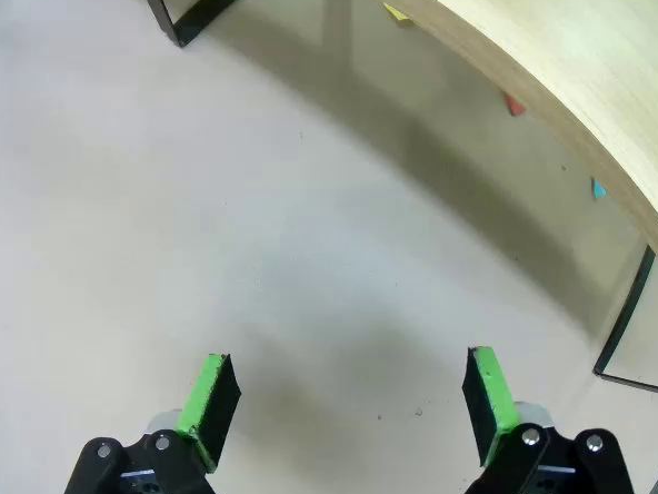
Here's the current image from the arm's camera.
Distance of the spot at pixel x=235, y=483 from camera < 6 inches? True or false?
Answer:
False.
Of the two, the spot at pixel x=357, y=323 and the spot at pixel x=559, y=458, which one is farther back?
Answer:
The spot at pixel x=357, y=323.
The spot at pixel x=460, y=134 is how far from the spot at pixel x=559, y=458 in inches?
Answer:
8.6 inches.
